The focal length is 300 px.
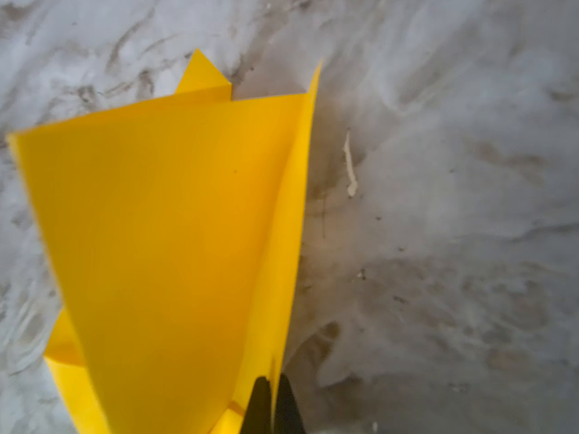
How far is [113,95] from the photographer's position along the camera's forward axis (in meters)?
0.129

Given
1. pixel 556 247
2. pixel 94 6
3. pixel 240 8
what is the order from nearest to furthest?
pixel 556 247
pixel 240 8
pixel 94 6

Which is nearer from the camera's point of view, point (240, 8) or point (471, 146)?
point (471, 146)

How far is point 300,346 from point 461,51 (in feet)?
0.313

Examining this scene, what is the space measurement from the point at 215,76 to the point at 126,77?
0.046 meters

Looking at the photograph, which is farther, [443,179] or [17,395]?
[17,395]

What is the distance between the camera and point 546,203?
80 millimetres

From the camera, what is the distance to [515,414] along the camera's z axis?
0.084 metres

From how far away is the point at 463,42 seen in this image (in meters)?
0.084

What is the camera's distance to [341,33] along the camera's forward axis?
0.312 feet

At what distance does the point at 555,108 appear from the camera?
0.258 ft

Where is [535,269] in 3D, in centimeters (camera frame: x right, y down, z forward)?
(6.2, 1.3, 8.1)

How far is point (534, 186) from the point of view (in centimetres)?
8.0

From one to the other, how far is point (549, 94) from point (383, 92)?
3.9 centimetres

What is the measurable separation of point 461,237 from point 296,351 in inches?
2.41

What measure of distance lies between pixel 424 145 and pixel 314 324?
62mm

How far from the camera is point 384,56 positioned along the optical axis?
0.091m

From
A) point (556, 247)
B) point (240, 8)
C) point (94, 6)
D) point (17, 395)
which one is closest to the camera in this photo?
point (556, 247)

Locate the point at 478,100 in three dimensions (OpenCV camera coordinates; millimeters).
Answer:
(50, -29, 84)

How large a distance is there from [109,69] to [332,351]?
0.140 metres

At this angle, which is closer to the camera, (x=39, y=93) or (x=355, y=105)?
(x=355, y=105)

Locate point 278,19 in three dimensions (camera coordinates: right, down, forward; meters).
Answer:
(-0.004, -0.062, 0.102)

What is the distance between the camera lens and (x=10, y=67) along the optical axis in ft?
0.502
